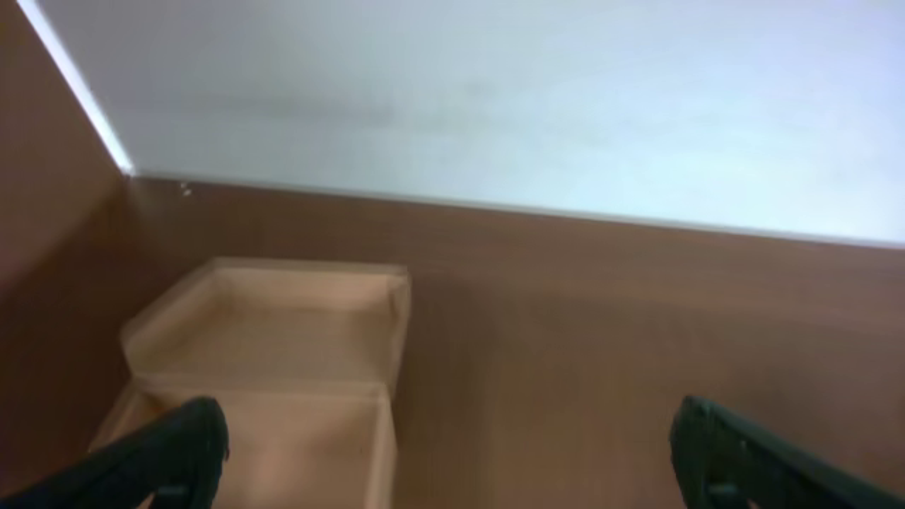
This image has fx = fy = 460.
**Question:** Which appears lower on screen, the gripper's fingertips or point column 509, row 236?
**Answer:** the gripper's fingertips

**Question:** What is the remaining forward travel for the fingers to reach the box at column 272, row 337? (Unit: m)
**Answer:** 0.306 m

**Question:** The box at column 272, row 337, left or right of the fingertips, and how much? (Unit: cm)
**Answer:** 18.3 cm left

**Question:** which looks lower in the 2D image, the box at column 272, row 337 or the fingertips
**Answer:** the fingertips

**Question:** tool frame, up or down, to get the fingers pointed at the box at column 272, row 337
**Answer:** down

